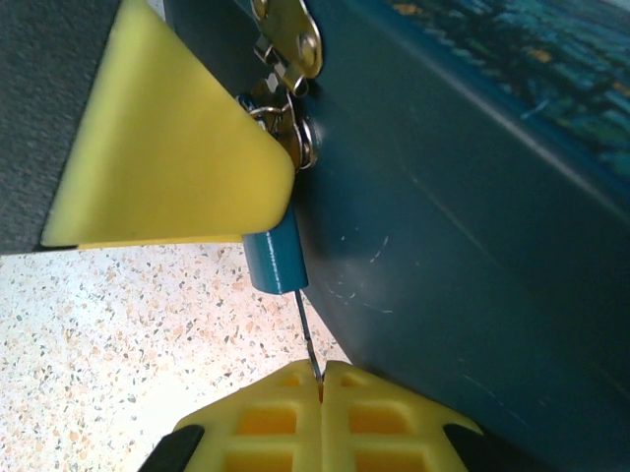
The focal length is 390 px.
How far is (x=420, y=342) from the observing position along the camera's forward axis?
2.65 inches

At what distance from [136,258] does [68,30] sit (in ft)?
0.567

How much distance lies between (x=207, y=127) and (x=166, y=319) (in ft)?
0.490

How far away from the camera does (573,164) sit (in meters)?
0.033

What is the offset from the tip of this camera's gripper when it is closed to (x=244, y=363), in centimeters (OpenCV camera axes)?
(-3.3, 1.9, 7.5)

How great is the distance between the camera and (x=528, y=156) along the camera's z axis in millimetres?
36

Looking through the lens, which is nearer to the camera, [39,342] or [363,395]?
[363,395]

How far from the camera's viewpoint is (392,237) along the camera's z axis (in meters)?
0.062

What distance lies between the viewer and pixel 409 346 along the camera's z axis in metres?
0.071

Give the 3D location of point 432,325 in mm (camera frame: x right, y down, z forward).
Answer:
(19, 14, 62)

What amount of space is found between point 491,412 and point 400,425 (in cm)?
1.8

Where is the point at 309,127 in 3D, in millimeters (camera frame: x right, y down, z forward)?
(-1, -21, 72)

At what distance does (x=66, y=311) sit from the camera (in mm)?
203

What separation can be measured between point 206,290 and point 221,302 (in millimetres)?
11

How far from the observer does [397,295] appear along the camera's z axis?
0.067m

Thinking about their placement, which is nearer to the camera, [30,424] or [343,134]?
[343,134]

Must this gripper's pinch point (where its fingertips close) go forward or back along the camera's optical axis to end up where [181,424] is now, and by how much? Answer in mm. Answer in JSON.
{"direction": "back", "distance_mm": 27}

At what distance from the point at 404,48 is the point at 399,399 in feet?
0.194

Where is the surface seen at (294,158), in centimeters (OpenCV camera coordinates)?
(-0.4, -1.6, 7.6)

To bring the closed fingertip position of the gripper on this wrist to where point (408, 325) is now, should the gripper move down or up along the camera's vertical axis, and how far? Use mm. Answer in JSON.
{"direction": "up", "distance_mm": 19}

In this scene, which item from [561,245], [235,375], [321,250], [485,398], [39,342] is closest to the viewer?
[561,245]

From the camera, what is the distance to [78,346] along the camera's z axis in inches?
7.59

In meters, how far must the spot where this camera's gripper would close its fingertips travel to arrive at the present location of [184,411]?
0.103

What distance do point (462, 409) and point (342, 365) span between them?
0.094ft

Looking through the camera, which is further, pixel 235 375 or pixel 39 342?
pixel 39 342

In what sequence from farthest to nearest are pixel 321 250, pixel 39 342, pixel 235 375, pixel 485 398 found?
pixel 39 342, pixel 235 375, pixel 321 250, pixel 485 398

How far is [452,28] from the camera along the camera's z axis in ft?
0.146
